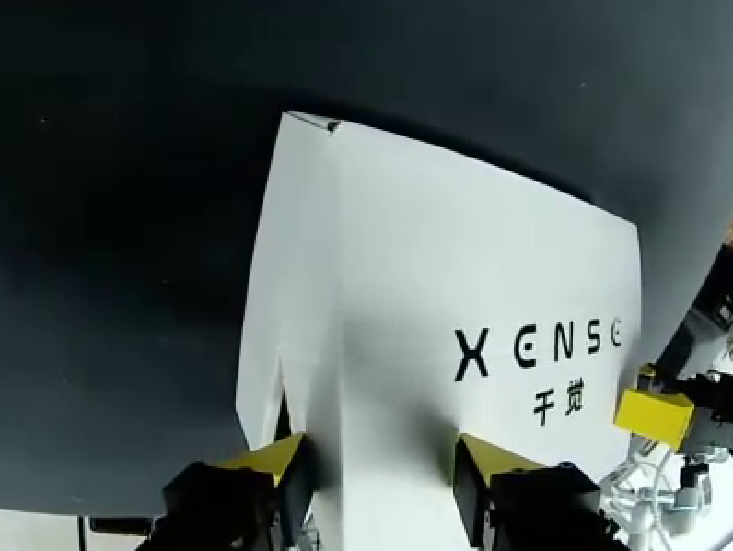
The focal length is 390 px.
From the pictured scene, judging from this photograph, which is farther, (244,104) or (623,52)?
(623,52)

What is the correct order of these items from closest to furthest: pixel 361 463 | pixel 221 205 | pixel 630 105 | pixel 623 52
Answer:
1. pixel 361 463
2. pixel 221 205
3. pixel 623 52
4. pixel 630 105

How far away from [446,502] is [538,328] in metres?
0.081

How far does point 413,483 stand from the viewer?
4.56 inches

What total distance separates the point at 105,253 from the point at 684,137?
406 mm

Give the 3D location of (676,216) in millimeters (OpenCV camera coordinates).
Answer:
(309, -65, 297)

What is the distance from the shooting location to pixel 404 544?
114mm

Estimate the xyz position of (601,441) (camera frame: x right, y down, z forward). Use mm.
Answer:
(153, 107, 204)

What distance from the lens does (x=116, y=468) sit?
0.167 meters

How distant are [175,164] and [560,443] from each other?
8.36 inches

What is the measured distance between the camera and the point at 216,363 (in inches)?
6.47

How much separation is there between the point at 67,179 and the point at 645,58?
0.313 metres

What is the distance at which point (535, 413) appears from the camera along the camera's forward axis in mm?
154

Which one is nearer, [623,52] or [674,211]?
[623,52]

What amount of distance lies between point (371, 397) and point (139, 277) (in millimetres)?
97

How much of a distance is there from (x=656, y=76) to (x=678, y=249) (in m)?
0.241

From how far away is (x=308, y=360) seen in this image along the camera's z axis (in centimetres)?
11.4

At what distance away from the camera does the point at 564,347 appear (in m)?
0.167

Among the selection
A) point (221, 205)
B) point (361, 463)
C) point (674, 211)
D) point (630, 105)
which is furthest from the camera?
point (674, 211)

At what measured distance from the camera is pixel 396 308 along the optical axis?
11.1 centimetres

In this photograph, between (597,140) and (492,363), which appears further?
(597,140)

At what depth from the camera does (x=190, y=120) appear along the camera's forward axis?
0.368 ft

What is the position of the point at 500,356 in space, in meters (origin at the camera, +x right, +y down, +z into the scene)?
(0.050, 0.030, 0.138)
